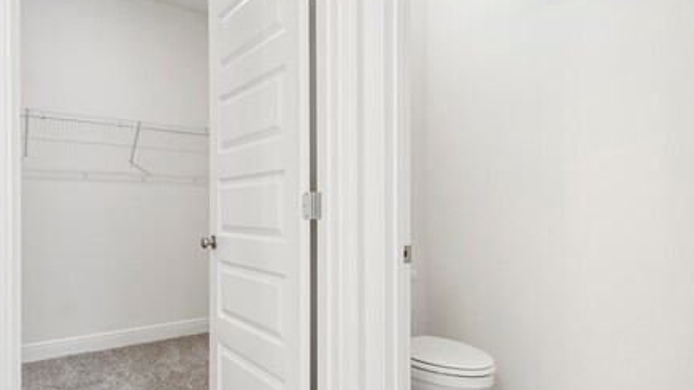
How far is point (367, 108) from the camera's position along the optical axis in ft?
4.72

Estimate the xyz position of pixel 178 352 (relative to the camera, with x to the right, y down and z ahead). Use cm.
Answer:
(-112, 105, 322)

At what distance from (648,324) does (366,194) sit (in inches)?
46.6

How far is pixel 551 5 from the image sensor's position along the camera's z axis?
2076 millimetres

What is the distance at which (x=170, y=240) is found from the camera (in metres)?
3.57

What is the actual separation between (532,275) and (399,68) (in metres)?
1.17

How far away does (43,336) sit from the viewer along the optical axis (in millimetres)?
3017

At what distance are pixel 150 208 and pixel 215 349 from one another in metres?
1.77

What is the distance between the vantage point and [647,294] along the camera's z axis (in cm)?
180

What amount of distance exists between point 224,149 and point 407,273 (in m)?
0.92

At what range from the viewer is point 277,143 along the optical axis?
1.63m

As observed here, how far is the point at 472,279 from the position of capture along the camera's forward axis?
93.4 inches

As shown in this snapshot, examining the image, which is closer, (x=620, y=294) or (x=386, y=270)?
(x=386, y=270)

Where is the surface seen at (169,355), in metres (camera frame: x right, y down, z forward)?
(-1.16, 1.05, 3.15)

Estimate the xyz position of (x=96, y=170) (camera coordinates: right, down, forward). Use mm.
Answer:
(-1698, -167, 3232)

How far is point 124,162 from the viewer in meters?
3.35

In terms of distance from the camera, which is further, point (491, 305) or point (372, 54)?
point (491, 305)

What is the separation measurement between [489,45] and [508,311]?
1237mm

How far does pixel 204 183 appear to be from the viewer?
12.2 feet

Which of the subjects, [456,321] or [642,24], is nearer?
[642,24]

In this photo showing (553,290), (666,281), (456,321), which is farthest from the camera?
(456,321)

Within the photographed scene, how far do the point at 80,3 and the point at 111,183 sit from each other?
1199mm

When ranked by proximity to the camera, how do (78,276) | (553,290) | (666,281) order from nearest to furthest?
1. (666,281)
2. (553,290)
3. (78,276)
